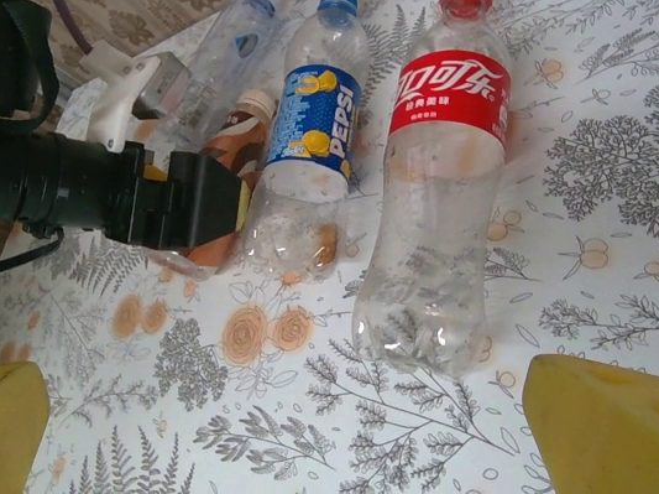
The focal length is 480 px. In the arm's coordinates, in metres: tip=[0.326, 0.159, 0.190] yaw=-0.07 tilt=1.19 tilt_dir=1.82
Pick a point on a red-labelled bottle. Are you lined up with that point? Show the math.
Red-labelled bottle: pixel (419, 302)
Where the gripper would land if lowered straight down: (533, 468)
Error right in the picture ≈ -0.021 m
Error up in the picture ≈ 0.069 m
Picture right, in the arm's axes = (cos(yaw), sin(yaw)) = (cos(-0.07), sin(-0.07)) = (0.998, -0.070)
Picture up, in the arm's axes = (-sin(yaw), cos(yaw)) = (0.070, 0.998)
Move = error right × picture right + error up × picture up = -0.021 × (0.998, -0.070) + 0.069 × (0.070, 0.998) = (-0.016, 0.070) m
New position = tip + move = (0.326, 0.159) + (-0.016, 0.070) = (0.310, 0.229) m
Distance to move = √((-0.016)² + 0.070²) = 0.072 m
Lined up (within 0.02 m)? 0.072 ≥ 0.02, so no
